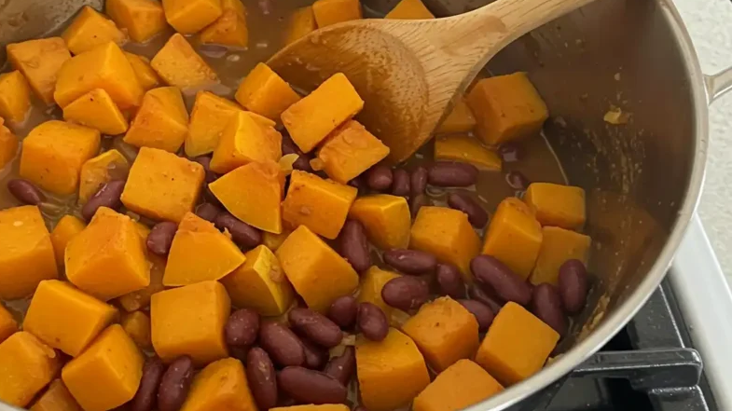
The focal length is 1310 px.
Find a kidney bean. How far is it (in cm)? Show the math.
Pixel: (310, 386)
Endpoints: (278, 376), (346, 396)
Span in pixels = √((346 - 278)² + (396 - 376)²) = 71 px
Actual span ≈ 1.8 cm
Distance from the camera = focal length · actual span / span in pixels = 1310 · 1.8 / 71 = 33.2 cm
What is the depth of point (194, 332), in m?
0.344
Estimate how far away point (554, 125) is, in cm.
40.9
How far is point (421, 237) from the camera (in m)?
0.375
